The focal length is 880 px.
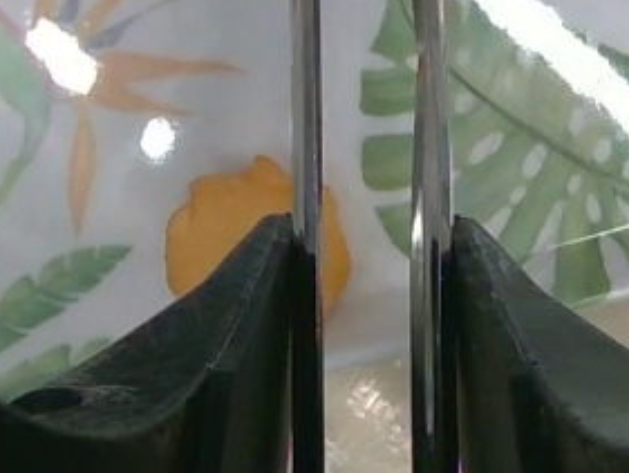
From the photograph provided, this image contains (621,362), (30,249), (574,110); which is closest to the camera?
(621,362)

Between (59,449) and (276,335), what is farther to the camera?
(276,335)

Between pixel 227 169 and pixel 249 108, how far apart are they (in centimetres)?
1.6

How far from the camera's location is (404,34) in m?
0.20

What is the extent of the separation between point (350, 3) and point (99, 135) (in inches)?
2.71

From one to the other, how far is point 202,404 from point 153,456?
0.03 metres

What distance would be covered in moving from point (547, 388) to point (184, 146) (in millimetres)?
150

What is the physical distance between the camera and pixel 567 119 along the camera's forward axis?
202 mm

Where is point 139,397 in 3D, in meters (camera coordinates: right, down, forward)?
(-0.015, 0.014, 0.079)

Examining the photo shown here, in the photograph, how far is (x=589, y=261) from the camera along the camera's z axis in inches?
7.98

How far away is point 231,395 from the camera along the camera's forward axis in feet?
0.26

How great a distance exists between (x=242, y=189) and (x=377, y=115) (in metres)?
0.04

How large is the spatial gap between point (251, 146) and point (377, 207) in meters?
0.03

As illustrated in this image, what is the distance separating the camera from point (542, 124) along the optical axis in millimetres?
203

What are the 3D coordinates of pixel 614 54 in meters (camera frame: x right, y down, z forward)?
(0.070, -0.042, 0.198)

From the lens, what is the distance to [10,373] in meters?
0.23

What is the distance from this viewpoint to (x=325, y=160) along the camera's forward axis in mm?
211

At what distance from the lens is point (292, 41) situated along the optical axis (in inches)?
8.12

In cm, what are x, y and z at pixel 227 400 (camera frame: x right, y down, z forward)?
(-0.7, 1.4, 7.9)

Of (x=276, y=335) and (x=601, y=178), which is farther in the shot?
(x=601, y=178)

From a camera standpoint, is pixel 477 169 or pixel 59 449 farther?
pixel 477 169

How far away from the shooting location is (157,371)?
0.287 feet

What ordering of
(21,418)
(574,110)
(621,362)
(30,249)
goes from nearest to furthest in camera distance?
1. (21,418)
2. (621,362)
3. (574,110)
4. (30,249)
